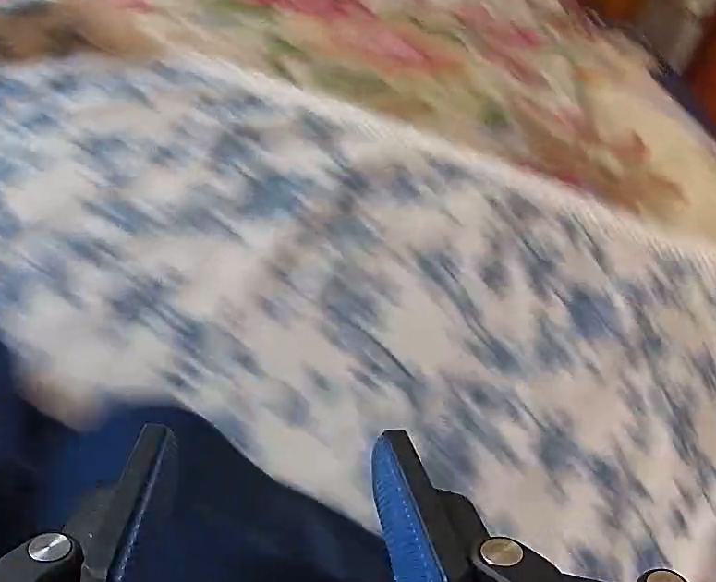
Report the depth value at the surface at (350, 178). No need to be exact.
0.39 m.

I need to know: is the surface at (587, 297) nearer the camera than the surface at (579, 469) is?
No.

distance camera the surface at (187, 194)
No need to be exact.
0.33 m.

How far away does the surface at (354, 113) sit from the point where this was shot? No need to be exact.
0.46 m.

